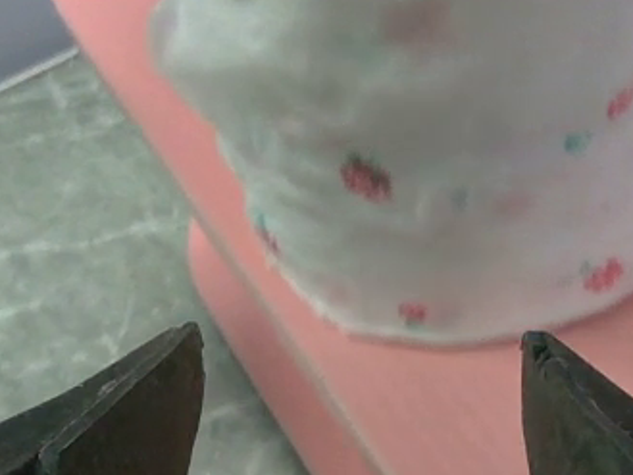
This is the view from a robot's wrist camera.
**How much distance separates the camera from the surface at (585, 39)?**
approximately 0.12 metres

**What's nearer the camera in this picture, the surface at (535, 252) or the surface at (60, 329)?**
the surface at (535, 252)

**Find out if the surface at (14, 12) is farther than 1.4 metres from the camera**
no

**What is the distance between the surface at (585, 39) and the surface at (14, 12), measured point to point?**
approximately 0.59 metres

